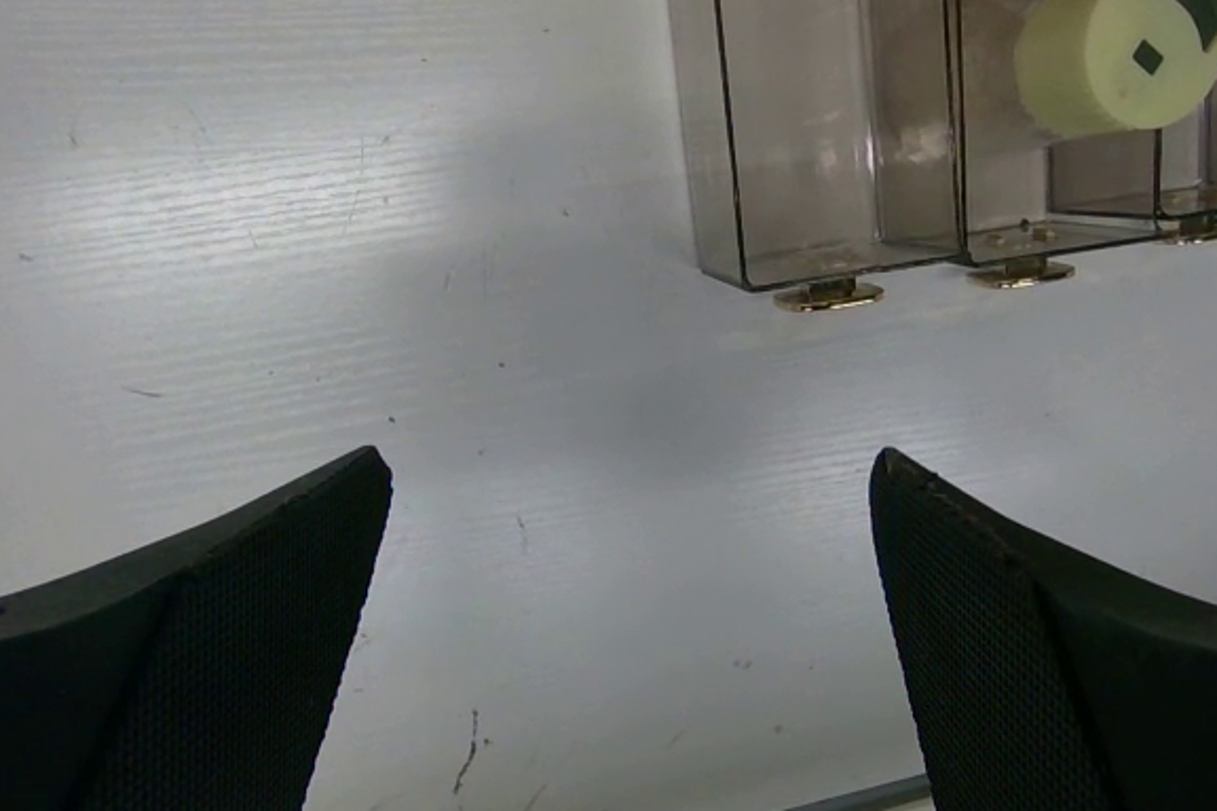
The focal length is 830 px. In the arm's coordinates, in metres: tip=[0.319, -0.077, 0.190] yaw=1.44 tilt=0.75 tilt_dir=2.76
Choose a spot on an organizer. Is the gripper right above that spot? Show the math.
Organizer: pixel (827, 170)
Spot straight below the gripper: (540, 335)
Error right in the image ≈ 0.117 m
Error up in the image ≈ 0.065 m
Image right, in the arm's axes = (cos(yaw), sin(yaw)) = (cos(1.44), sin(1.44)) = (0.130, 0.991)
Image up, in the arm's axes = (-sin(yaw), cos(yaw)) = (-0.991, 0.130)
Move = error right × image right + error up × image up = 0.117 × (0.130, 0.991) + 0.065 × (-0.991, 0.130) = (-0.049, 0.124) m
New position = tip + move = (0.319, -0.077) + (-0.049, 0.124) = (0.270, 0.047) m
Distance to move = √((-0.049)² + 0.124²) = 0.133 m
Lined up (within 0.02 m)? 0.133 ≥ 0.02, so no
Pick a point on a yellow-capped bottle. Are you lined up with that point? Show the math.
Yellow-capped bottle: pixel (1112, 45)
Spot straight below the gripper: (540, 335)
Error right in the image ≈ 0.152 m
Error up in the image ≈ 0.093 m
Image right, in the arm's axes = (cos(yaw), sin(yaw)) = (cos(1.44), sin(1.44)) = (0.130, 0.991)
Image up, in the arm's axes = (-sin(yaw), cos(yaw)) = (-0.991, 0.130)
Move = error right × image right + error up × image up = 0.152 × (0.130, 0.991) + 0.093 × (-0.991, 0.130) = (-0.072, 0.163) m
New position = tip + move = (0.319, -0.077) + (-0.072, 0.163) = (0.247, 0.086) m
Distance to move = √((-0.072)² + 0.163²) = 0.178 m
Lined up (within 0.02 m)? 0.178 ≥ 0.02, so no
